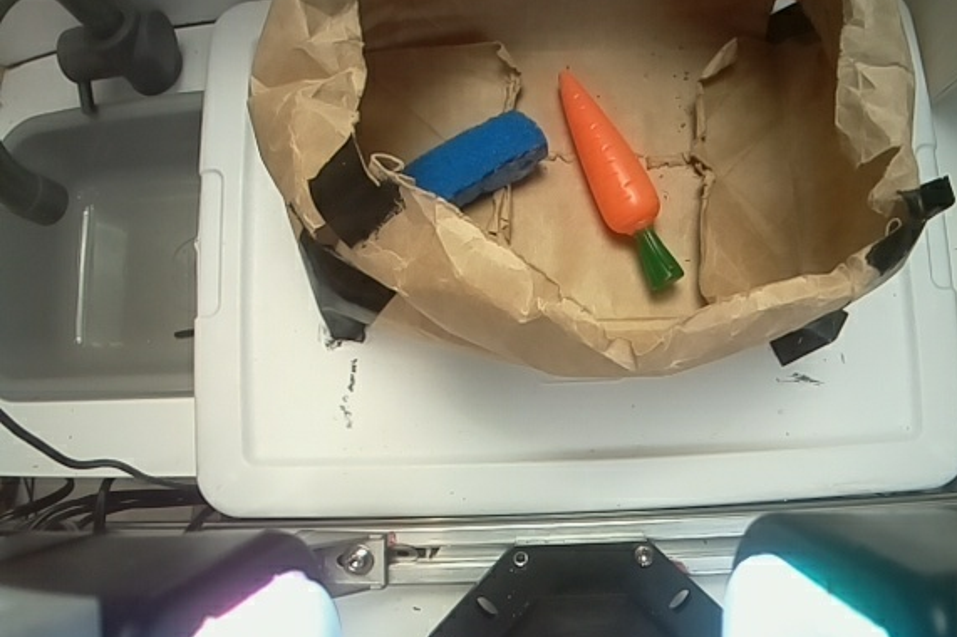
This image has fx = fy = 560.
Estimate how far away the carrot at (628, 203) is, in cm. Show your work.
Real size ≈ 12.2 cm
Opposite edges: (576, 78), (664, 288)
Size in pixels = √((664 − 576)² + (288 − 78)²) = 228 px
Distance = focal length × real size / size in pixels = 560 × 12.2 / 228 = 30.0 cm
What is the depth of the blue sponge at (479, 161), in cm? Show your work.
Real size ≈ 3.3 cm
Opposite edges: (464, 131), (494, 191)
Size in pixels = √((494 − 464)² + (191 − 131)²) = 67 px
Distance = focal length × real size / size in pixels = 560 × 3.3 / 67 = 27.6 cm
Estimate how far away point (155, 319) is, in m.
0.349
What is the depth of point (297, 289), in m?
0.297
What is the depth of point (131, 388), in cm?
30.4
